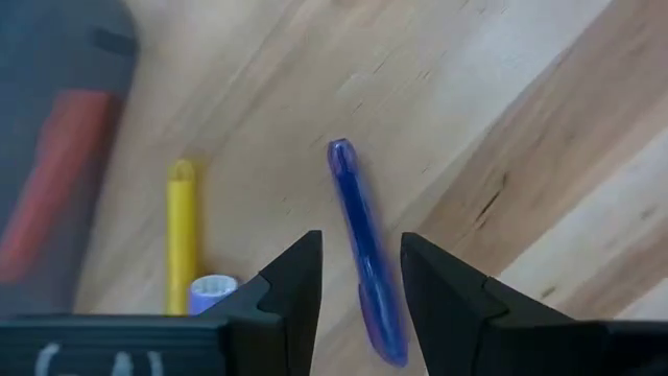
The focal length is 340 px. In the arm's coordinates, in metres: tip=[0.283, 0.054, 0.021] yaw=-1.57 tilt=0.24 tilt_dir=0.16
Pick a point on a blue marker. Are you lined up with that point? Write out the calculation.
Blue marker: at (364, 251)
Spot straight below the gripper: (366, 240)
Offset right in the image ≈ 0.000 m
Offset up in the image ≈ -0.005 m
Image right, in the arm's axes = (cos(yaw), sin(yaw)) = (cos(-1.57), sin(-1.57)) = (0.001, -1.000)
Image up, in the arm's axes = (-sin(yaw), cos(yaw)) = (1.000, 0.001)
Move = offset right × image right + offset up × image up = 0.000 × (0.001, -1.000) + (-0.005) × (1.000, 0.001) = (-0.005, 0.000) m
New position = tip + move = (0.283, 0.054) + (-0.005, 0.000) = (0.278, 0.054) m
Length of the move = √((-0.005)² + 0.000²) = 0.005 m
Lined up (within 0.02 m)? 0.005 < 0.02, so yes
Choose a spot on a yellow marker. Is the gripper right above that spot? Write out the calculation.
Yellow marker: at (183, 235)
Spot straight below the gripper: (366, 240)
Offset right in the image ≈ -0.070 m
Offset up in the image ≈ 0.000 m
Image right, in the arm's axes = (cos(yaw), sin(yaw)) = (cos(-1.57), sin(-1.57)) = (0.001, -1.000)
Image up, in the arm's axes = (-sin(yaw), cos(yaw)) = (1.000, 0.001)
Move = offset right × image right + offset up × image up = -0.070 × (0.001, -1.000) + 0.000 × (1.000, 0.001) = (0.000, 0.070) m
New position = tip + move = (0.283, 0.054) + (0.000, 0.070) = (0.283, 0.124) m
Length of the move = √(0.000² + 0.070²) = 0.070 m
Lined up (within 0.02 m)? 0.070 ≥ 0.02, so no
